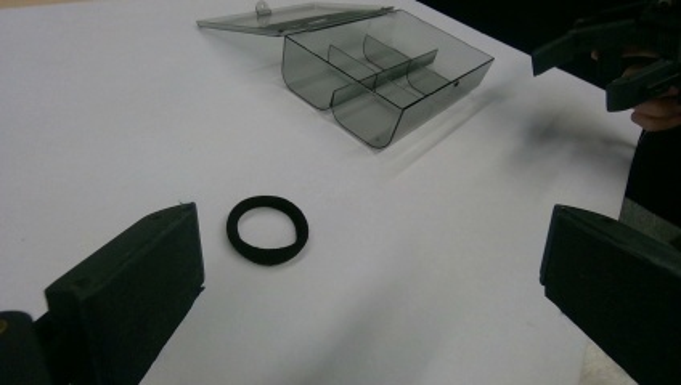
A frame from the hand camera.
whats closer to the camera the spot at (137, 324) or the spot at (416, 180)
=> spot at (137, 324)
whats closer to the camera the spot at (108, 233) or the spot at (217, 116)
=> spot at (108, 233)
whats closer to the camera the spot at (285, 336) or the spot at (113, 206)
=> spot at (285, 336)
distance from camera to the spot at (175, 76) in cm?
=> 29.3
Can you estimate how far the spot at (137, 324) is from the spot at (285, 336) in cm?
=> 11.8
